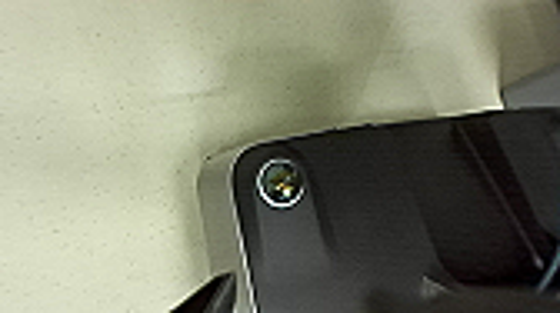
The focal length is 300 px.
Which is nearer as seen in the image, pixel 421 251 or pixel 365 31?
pixel 421 251

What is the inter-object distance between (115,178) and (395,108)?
2.091ft

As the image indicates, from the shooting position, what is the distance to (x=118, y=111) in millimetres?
576

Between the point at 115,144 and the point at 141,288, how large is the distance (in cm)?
26.2

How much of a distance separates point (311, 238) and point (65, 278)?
44.1cm

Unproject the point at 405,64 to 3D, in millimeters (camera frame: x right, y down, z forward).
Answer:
(327, -240, 789)

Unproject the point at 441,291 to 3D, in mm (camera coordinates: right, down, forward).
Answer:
(178, 149, 332)

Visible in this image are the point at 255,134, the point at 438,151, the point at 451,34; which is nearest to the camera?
the point at 438,151

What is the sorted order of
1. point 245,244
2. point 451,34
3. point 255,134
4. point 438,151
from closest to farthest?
1. point 245,244
2. point 438,151
3. point 255,134
4. point 451,34

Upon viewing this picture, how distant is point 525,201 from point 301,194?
341 mm

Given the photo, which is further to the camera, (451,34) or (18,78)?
(451,34)

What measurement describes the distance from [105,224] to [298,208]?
392 mm

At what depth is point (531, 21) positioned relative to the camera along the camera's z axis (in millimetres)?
1026

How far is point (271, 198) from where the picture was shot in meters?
0.312

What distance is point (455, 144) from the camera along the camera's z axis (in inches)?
18.68

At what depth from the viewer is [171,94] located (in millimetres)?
608

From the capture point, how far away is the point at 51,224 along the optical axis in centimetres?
51.0

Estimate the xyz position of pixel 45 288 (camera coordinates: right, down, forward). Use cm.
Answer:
(-37.9, 21.3, 48.7)

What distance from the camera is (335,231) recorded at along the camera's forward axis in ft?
1.083

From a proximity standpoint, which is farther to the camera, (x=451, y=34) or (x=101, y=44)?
(x=451, y=34)

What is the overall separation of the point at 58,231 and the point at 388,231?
1.727ft

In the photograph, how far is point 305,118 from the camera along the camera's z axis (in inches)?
26.41

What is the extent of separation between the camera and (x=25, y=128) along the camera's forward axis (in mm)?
523
